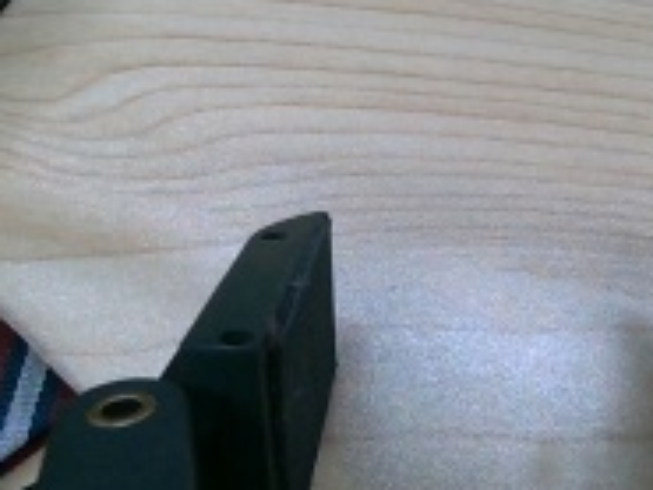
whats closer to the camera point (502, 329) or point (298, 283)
point (298, 283)
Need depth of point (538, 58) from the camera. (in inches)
5.3 inches
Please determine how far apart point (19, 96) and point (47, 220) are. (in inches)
1.1 inches
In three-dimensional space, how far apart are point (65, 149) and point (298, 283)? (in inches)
2.8 inches
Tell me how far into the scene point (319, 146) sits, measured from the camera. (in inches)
5.1 inches
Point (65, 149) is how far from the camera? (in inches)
5.3 inches
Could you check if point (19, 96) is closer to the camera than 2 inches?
no
